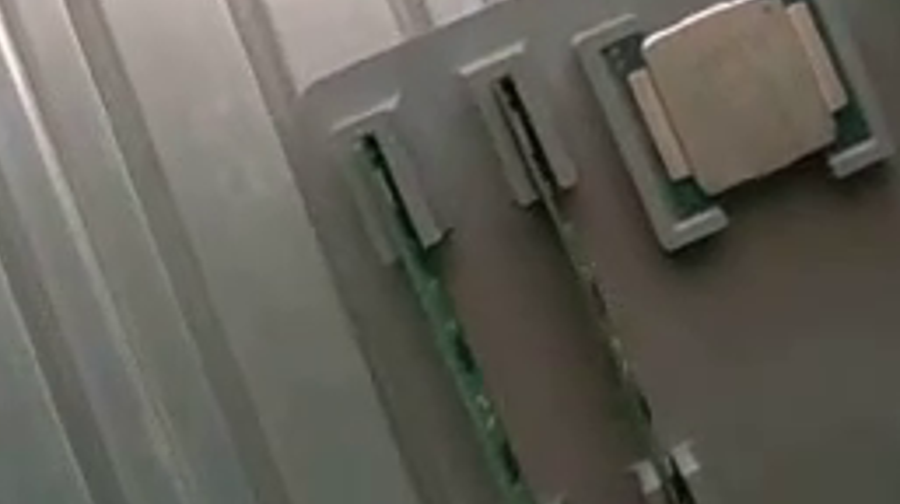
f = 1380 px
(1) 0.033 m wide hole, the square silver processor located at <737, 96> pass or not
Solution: no
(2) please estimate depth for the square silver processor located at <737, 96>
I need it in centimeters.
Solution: 34.5
